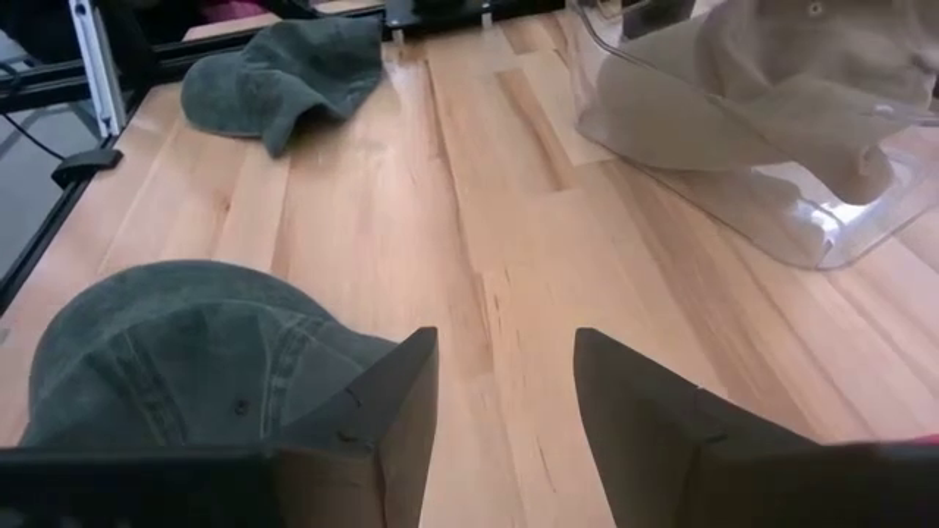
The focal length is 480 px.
<question>The grey hat @ (304, 71) stays put while the tan hat @ (781, 81) is moved to it. Is that move closer to the camera or farther from the camera?</question>
<answer>Farther</answer>
<question>Is the grey hat @ (304, 71) sitting left or right of the tan hat @ (781, 81) in the photo?</question>
<answer>Left</answer>
